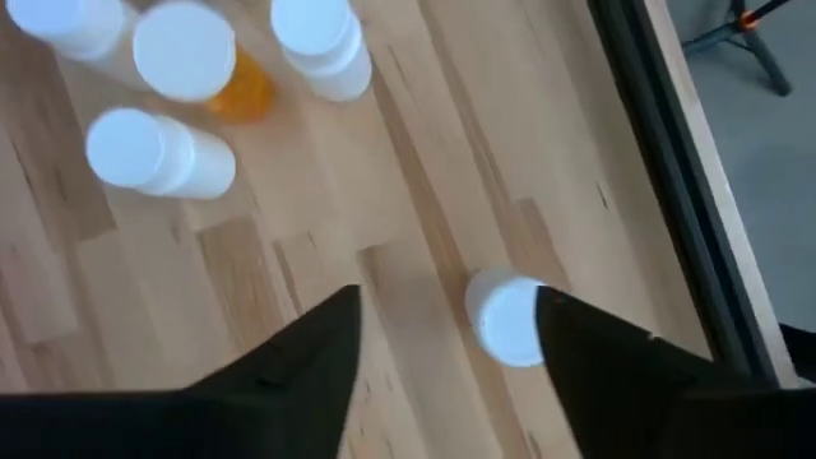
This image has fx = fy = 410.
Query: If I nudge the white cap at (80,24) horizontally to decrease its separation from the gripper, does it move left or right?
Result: right
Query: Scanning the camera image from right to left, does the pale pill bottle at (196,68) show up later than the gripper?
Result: yes
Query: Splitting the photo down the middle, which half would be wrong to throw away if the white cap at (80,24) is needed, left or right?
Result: left
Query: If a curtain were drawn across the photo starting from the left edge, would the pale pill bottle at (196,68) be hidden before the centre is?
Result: yes
